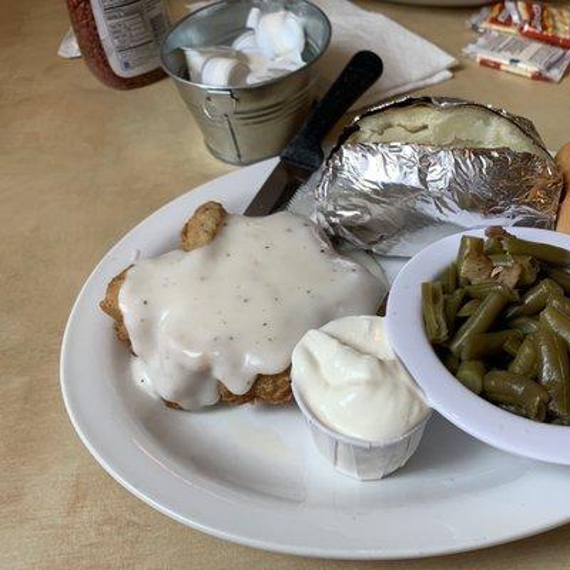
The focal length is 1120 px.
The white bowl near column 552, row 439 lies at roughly 43 cm from the camera.
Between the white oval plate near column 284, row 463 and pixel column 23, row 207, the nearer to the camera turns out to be the white oval plate near column 284, row 463.
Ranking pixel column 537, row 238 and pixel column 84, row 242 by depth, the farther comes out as pixel column 84, row 242.
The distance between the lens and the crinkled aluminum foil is 52 cm.
